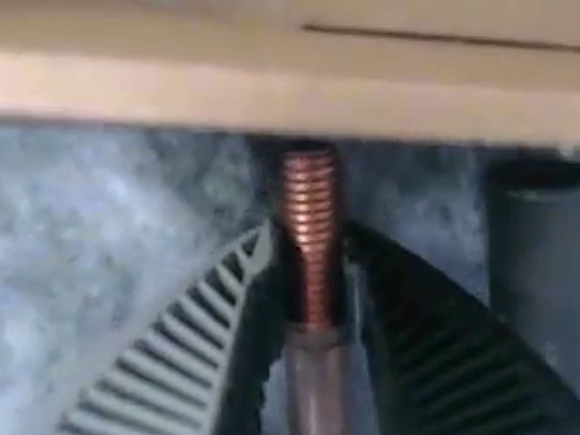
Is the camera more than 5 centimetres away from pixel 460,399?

Yes

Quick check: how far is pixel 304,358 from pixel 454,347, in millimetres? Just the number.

28

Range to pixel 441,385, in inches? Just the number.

3.7

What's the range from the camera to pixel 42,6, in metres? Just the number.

0.100

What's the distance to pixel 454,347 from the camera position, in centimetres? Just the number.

9.9

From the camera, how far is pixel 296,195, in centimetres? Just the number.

11.2

